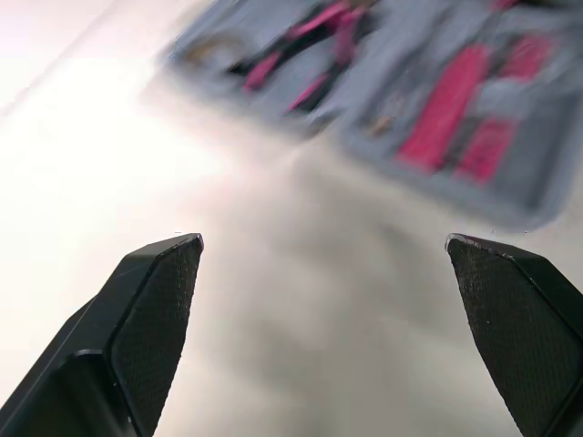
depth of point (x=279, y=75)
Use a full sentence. Point (x=279, y=75) appears at a camera distance of 23.1 centimeters.
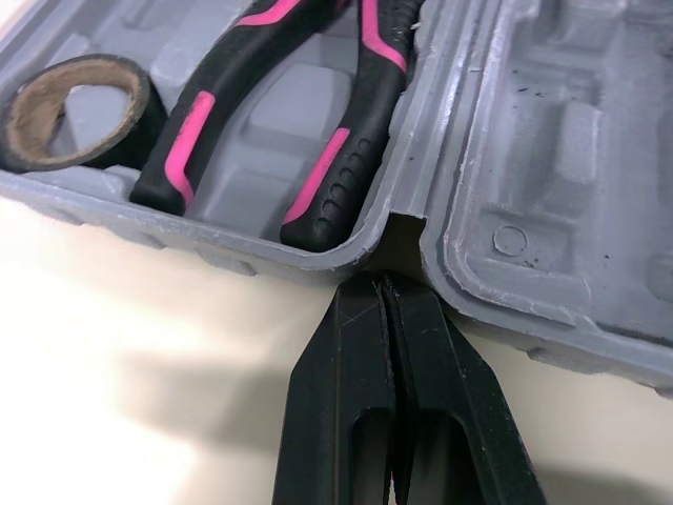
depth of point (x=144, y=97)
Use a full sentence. Point (x=144, y=97) appears at a camera distance of 11.5 centimeters.
